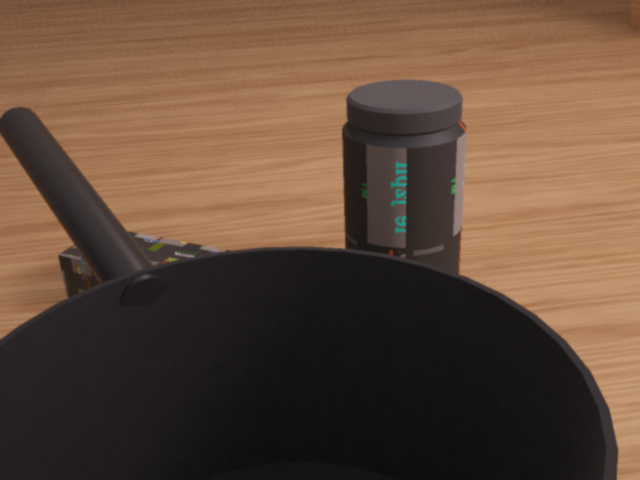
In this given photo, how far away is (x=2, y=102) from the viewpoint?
980mm

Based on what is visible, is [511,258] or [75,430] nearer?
[75,430]

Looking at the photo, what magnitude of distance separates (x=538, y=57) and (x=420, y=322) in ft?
2.861

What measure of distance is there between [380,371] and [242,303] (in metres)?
0.066

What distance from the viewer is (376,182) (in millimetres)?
424

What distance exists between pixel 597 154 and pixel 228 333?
1.690 feet

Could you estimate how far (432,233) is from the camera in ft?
1.428

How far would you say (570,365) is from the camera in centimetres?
24.2

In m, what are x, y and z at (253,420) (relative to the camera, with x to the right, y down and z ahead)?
(-0.030, 0.082, 0.351)

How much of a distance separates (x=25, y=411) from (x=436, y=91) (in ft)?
0.902

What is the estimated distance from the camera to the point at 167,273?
1.015 feet

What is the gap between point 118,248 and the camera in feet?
1.042

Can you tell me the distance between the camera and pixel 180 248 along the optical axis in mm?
493

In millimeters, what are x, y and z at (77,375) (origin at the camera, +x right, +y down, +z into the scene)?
(-93, 52, 296)

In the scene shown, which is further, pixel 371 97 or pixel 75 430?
pixel 371 97

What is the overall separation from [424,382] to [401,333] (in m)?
0.023

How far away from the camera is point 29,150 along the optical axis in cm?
38.3

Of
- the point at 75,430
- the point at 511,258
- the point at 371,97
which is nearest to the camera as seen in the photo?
the point at 75,430

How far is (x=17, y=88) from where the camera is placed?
1.041 metres

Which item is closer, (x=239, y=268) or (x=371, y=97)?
(x=239, y=268)

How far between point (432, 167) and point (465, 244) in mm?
166

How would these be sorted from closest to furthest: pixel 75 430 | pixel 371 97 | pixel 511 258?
pixel 75 430 → pixel 371 97 → pixel 511 258

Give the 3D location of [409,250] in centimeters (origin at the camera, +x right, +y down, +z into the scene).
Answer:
(5.1, 0.6, 43.7)
